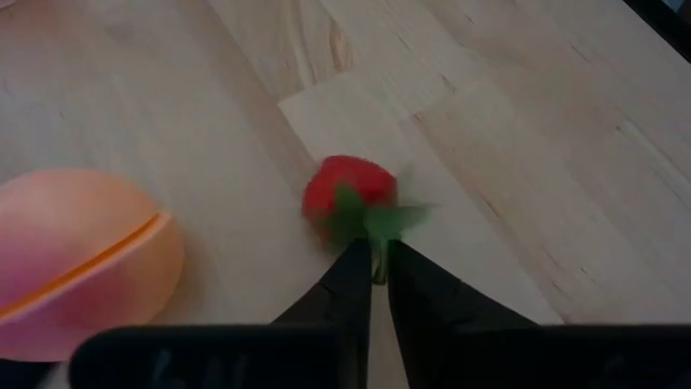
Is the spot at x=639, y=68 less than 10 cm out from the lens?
no

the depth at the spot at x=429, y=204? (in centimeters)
14.1 cm

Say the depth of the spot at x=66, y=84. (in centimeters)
14.5 cm

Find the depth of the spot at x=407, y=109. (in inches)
6.1 in

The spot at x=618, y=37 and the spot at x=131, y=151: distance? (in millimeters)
243 mm

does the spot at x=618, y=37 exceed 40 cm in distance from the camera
no

